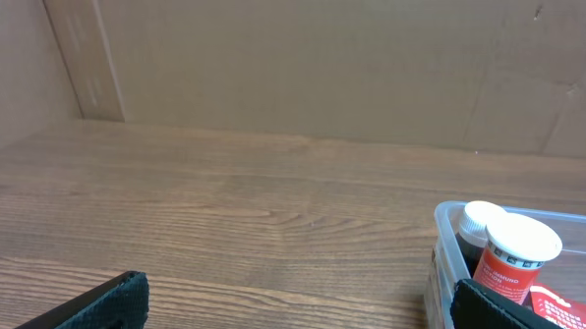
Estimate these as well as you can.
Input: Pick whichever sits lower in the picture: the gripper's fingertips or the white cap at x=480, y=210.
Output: The gripper's fingertips
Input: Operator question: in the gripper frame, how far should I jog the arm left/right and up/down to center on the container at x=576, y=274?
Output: Right: 24.1 cm; down: 12.4 cm
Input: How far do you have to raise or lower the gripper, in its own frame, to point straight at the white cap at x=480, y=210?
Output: Down: 4.7 cm
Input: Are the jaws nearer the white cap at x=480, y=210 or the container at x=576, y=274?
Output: The white cap
